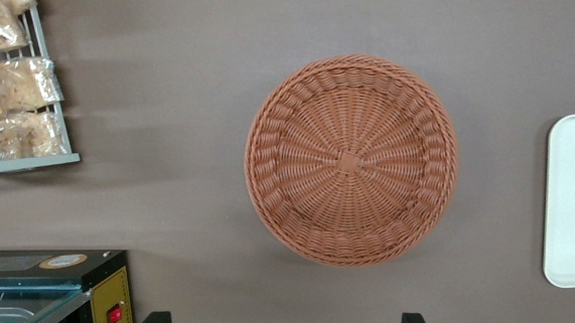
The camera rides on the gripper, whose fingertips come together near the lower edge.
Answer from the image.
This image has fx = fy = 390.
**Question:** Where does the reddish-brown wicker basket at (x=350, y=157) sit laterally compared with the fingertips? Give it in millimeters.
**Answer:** Right by 62 mm

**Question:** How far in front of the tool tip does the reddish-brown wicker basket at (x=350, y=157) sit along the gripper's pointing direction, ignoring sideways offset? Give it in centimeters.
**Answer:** 42.6 cm

